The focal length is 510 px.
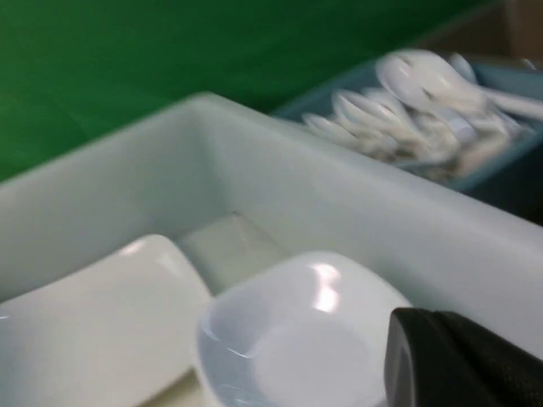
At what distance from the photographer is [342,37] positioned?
70.8 centimetres

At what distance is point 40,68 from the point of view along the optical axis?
21.42 inches

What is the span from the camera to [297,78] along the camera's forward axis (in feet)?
2.276

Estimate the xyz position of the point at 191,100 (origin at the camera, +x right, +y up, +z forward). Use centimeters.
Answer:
(-9.6, 12.4, 61.2)

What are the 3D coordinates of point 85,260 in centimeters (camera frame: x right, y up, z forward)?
(-22.0, -6.8, 59.6)

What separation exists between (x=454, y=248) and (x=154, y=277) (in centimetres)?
35.5

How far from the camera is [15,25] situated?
1.707 feet

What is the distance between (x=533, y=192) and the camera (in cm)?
49.5

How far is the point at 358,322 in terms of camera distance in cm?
31.2

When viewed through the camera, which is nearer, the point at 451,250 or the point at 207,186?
the point at 451,250

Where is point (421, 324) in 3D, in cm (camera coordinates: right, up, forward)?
(3.0, -2.5, 10.8)

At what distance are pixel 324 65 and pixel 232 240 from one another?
0.919 ft

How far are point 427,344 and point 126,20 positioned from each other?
55.8 centimetres

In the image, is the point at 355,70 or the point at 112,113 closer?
the point at 112,113

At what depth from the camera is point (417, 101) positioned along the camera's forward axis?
56.8cm

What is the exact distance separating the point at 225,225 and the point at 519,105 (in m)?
0.341

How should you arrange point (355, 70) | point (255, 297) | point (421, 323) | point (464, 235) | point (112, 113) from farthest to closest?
point (355, 70), point (112, 113), point (255, 297), point (464, 235), point (421, 323)

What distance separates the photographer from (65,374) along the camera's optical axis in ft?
1.542

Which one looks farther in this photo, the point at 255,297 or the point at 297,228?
the point at 297,228

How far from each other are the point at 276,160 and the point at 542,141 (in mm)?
222

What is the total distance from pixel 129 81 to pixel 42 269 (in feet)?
0.787

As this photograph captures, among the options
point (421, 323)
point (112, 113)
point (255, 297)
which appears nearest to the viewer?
point (421, 323)

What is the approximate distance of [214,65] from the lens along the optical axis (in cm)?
63.4
